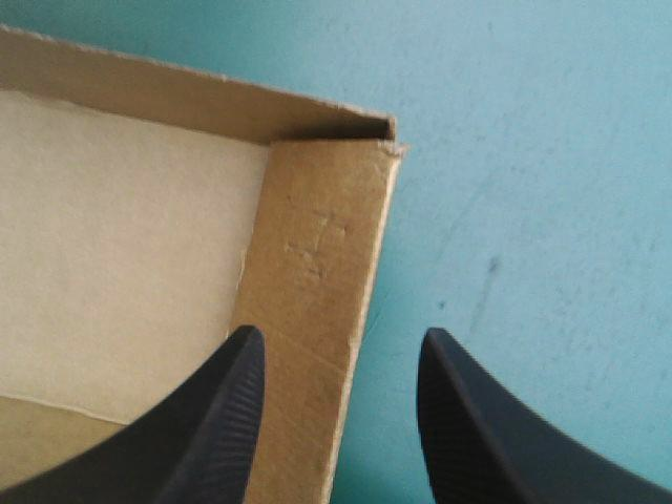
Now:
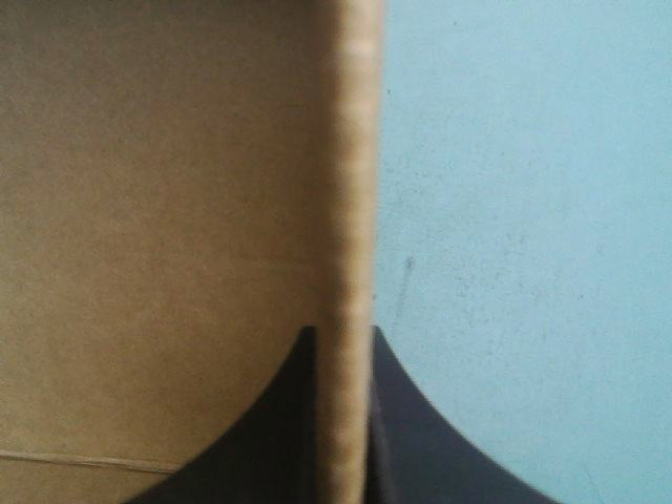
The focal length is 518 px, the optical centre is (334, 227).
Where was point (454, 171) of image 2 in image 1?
[572, 141]
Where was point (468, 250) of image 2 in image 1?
[578, 255]
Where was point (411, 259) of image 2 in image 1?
[495, 261]
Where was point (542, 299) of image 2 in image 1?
[669, 331]
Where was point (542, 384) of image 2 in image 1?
[649, 439]
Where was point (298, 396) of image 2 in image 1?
on the gripper
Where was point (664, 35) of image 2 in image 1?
out of view
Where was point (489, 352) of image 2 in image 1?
[587, 392]
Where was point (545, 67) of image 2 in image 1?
out of view
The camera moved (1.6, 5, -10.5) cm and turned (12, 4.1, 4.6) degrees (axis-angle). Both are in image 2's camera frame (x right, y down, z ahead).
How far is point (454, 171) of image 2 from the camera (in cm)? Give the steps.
Same point in image 1: (572, 141)
Lens distortion: small
Without the rotation = (572, 141) rotated by (-12, -4.1, -4.6) degrees = (522, 235)
Disparity in x = 522 − 454 = 68 px
Pixels from centre = 522 − 334 = 188 px
Depth = (focal length × move right − pixels from centre × move ahead) / disparity = (518 × 1.6 − 188 × (-10.5)) / 68 = (828.8 − (-1974)) / 68 = 2802.8 / 68 = 41.2 cm
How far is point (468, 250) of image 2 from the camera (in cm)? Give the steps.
Same point in image 1: (578, 255)
Lens distortion: small
Without the rotation = (578, 255) rotated by (-12, -4.1, -4.6) degrees = (546, 345)
Disparity in y = 345 − 250 = 95 px
Pixels from centre = 345 − 227 = 118 px
Depth = (focal length × move down − pixels from centre × move ahead) / disparity = (518 × 5 − 118 × (-10.5)) / 95 = (2590 − (-1239)) / 95 = 3829 / 95 = 40.3 cm
